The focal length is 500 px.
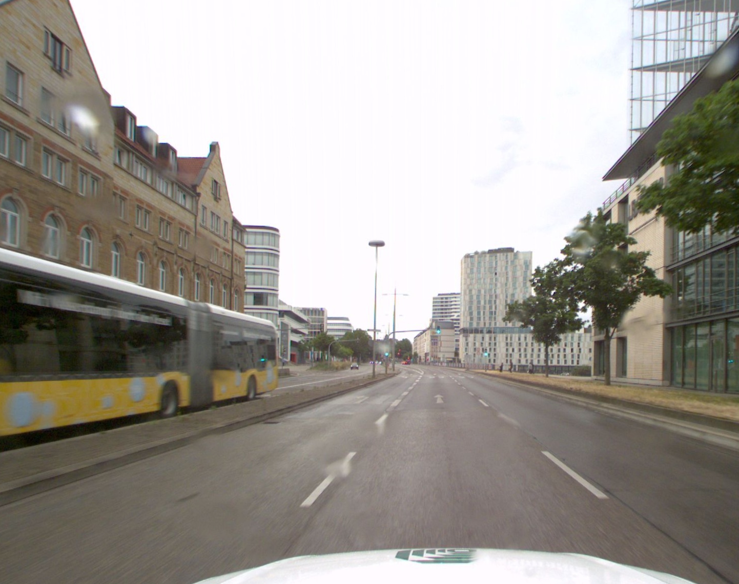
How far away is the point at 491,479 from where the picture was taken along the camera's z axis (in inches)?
243

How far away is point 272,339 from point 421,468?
15.8 meters

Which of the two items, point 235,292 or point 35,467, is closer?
point 35,467

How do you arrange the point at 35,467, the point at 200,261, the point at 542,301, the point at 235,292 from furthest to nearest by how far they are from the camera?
the point at 235,292, the point at 200,261, the point at 542,301, the point at 35,467

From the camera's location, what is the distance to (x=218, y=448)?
354 inches

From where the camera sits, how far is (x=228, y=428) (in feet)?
37.0

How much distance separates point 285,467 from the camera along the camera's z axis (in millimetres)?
7422

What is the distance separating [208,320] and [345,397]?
8.66m

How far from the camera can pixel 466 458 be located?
24.9 ft

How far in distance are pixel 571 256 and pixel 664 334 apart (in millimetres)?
9159

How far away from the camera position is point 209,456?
820cm

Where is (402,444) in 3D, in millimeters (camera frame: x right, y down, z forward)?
(628, 2850, 9094)

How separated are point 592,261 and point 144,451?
72.5 feet

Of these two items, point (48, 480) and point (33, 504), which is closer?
point (33, 504)

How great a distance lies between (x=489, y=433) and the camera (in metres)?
10.3

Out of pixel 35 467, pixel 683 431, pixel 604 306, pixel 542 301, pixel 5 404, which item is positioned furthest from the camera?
pixel 542 301

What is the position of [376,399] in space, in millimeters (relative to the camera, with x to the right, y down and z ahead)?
(368, 4444, 20438)

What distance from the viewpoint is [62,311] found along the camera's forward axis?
395 inches

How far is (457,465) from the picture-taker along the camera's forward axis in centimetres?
700

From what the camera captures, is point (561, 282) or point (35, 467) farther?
point (561, 282)

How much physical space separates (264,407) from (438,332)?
47.0 meters

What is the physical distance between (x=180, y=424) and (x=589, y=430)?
907 cm

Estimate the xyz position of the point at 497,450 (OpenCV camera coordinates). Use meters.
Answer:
(2.25, 2.73, 8.26)
